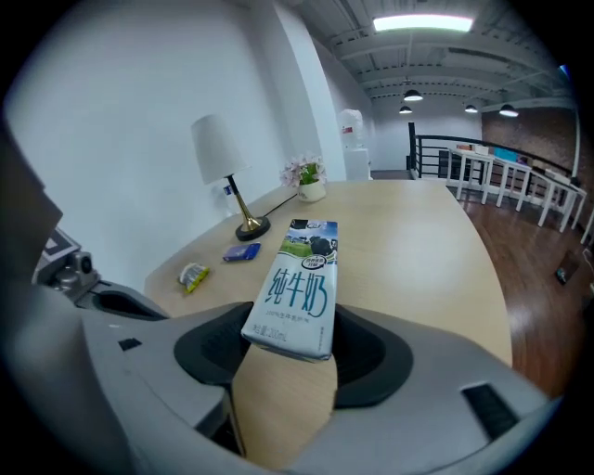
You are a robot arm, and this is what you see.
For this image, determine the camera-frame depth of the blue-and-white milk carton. I'd estimate 3.4 inches.
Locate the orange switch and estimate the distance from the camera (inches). This photo doesn't show any orange switch.
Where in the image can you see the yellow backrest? I don't see any yellow backrest in this image.
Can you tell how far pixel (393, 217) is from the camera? The camera is 13.2 inches from pixel (393, 217).
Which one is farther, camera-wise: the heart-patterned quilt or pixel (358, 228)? I don't see the heart-patterned quilt anywhere in the frame.
